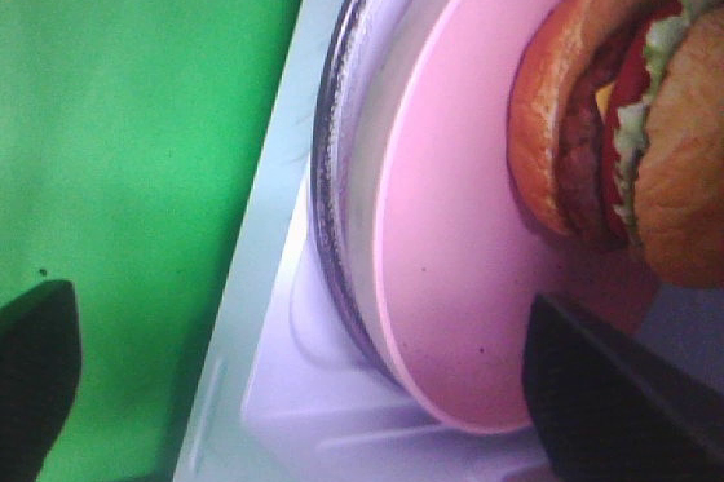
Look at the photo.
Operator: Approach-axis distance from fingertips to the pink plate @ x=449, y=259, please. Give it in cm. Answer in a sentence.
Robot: Measured along the approach axis, the fingertips are short of the pink plate @ x=449, y=259 by 11.2 cm.
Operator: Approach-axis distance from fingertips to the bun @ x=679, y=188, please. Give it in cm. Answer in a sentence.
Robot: Measured along the approach axis, the fingertips are short of the bun @ x=679, y=188 by 7.8 cm.
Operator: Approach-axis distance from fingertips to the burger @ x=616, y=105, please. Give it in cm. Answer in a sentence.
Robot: Measured along the approach axis, the fingertips are short of the burger @ x=616, y=105 by 10.0 cm.
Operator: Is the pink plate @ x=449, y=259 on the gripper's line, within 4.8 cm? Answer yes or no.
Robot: no
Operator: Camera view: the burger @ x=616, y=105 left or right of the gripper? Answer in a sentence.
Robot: To line up with the burger @ x=616, y=105, the gripper must shift right.
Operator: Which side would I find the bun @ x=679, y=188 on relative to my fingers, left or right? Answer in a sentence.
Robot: Relative to the end effector, the bun @ x=679, y=188 falls on the right.
